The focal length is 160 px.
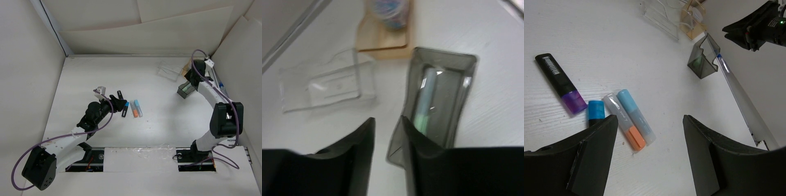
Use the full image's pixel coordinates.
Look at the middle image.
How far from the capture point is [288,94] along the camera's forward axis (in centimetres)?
36.4

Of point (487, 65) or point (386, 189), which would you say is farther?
point (386, 189)

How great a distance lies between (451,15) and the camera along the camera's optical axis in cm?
25.9

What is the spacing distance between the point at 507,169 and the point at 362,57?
301 mm

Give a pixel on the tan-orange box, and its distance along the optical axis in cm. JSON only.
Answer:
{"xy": [380, 40], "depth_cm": 29.6}

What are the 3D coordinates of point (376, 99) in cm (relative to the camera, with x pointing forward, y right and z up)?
(29.6, -3.2, -0.1)

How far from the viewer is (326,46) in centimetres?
33.5

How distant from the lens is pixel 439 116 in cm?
25.9

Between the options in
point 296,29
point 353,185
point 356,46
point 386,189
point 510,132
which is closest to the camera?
point 353,185

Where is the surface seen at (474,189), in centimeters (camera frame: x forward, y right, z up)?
(2.9, 1.5, -1.6)

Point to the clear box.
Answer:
[323,83]

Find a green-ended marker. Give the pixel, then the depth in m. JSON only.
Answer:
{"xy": [425, 102], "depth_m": 0.251}

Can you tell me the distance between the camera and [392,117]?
0.936 ft

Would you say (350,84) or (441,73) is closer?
(441,73)

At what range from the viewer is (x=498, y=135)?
0.767 feet

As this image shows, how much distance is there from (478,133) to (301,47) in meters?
0.388

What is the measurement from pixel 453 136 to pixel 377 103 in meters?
0.141

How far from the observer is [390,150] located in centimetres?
28.1

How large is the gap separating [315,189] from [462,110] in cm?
24.2

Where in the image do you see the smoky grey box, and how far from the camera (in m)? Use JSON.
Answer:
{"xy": [446, 98], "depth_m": 0.257}

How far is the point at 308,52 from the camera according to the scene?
0.350 m
